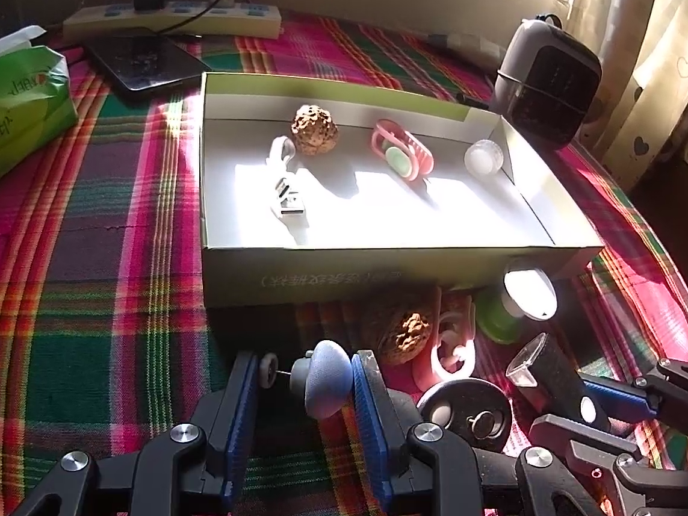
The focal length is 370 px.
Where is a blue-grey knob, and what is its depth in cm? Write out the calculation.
Position in the image: (327, 386)
Edges: (299, 398), (350, 360)
Size in pixels = sqrt((350 - 299)^2 + (398 - 360)^2) = 64 px
True size: about 2.0 cm
Depth = focal length * true size / size in pixels = 370 * 2.0 / 64 = 11.6 cm
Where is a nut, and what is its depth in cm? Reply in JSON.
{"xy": [314, 130], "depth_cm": 20.3}
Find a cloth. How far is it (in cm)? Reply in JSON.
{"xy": [3, 339], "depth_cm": 11.6}
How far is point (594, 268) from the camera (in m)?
0.228
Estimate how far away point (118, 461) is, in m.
0.070
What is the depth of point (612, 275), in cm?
23.1
